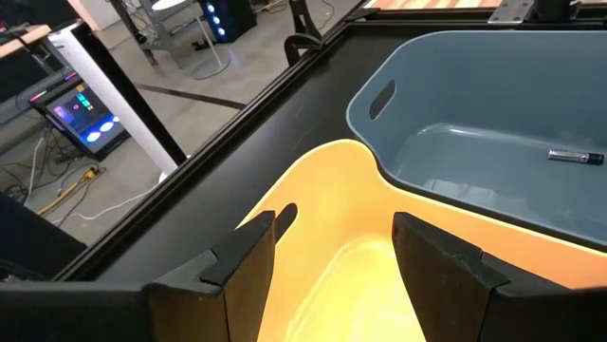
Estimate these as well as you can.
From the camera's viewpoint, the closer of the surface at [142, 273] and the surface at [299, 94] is the surface at [142, 273].
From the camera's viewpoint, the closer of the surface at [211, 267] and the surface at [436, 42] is the surface at [211, 267].
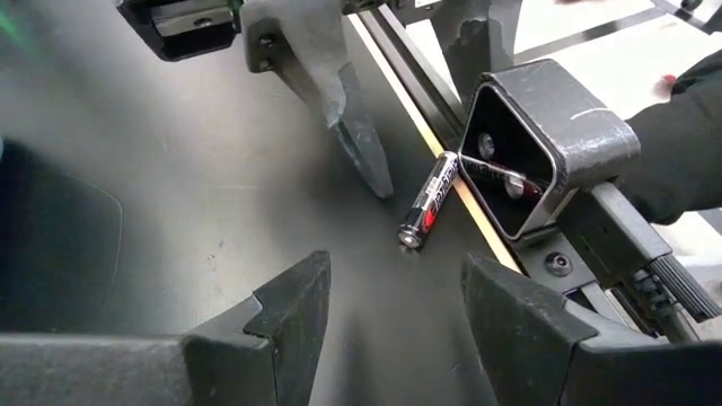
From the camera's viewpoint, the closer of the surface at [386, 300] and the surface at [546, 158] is the surface at [546, 158].
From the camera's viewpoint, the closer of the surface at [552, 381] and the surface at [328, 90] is the surface at [552, 381].
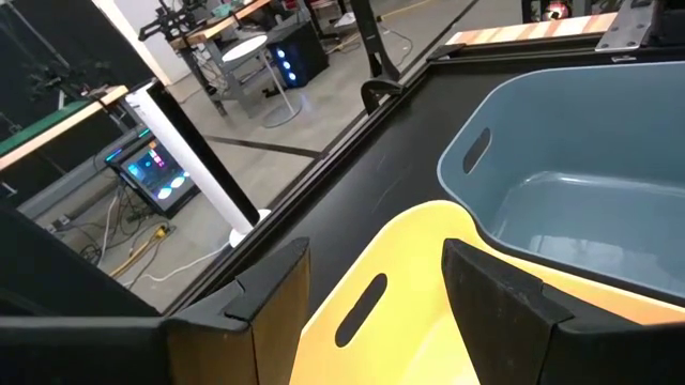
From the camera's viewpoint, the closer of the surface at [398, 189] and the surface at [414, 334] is the surface at [414, 334].
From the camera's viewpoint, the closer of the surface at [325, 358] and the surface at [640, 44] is the surface at [325, 358].
